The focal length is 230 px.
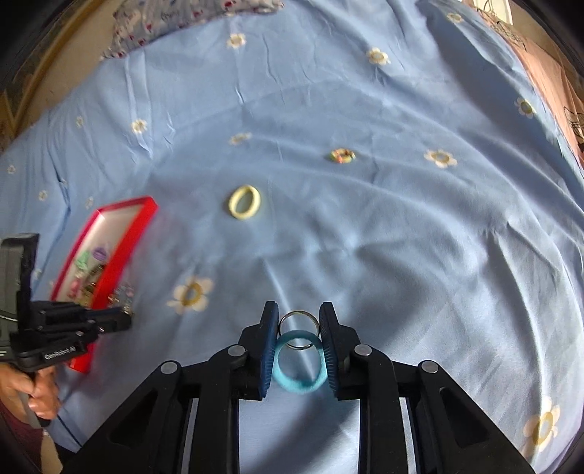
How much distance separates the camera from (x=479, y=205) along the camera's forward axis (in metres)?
0.158

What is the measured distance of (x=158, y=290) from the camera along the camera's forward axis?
205mm

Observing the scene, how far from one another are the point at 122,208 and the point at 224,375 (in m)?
0.417

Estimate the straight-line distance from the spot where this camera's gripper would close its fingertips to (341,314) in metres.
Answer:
0.034

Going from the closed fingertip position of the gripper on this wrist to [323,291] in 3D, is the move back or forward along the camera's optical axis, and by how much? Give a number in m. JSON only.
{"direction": "forward", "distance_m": 0.032}

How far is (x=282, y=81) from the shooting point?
0.371 m

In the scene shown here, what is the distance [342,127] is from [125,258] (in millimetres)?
383

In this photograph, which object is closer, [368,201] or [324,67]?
[368,201]

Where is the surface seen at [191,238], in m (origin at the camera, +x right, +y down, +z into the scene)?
(-0.123, -0.013, 0.242)

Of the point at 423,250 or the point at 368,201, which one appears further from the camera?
the point at 368,201

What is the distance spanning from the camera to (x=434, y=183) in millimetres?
189

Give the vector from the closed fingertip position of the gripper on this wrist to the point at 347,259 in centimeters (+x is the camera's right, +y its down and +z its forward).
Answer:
(3.9, -2.9, 4.6)

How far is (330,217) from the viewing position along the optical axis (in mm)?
198

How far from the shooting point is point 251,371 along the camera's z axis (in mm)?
71

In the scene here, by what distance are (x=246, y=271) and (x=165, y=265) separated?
0.372ft

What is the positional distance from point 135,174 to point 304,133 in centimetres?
45.1

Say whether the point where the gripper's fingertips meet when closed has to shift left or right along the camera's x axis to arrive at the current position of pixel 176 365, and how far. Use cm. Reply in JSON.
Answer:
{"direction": "left", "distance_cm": 4.5}

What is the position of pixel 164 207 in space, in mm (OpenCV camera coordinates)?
(-216, -69, 317)

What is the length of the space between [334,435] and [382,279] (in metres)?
0.109

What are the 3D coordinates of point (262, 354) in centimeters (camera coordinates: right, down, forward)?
(-1.3, 4.0, 7.7)

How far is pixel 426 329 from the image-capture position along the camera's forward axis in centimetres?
11.6

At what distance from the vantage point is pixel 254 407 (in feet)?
0.368

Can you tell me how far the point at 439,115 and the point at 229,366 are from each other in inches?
18.29

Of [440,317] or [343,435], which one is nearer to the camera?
[343,435]

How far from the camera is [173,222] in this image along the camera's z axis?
27.8 cm

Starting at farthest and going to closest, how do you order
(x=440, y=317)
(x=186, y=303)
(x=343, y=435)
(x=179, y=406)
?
(x=186, y=303)
(x=440, y=317)
(x=343, y=435)
(x=179, y=406)

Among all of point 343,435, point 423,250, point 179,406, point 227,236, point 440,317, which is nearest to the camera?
point 179,406
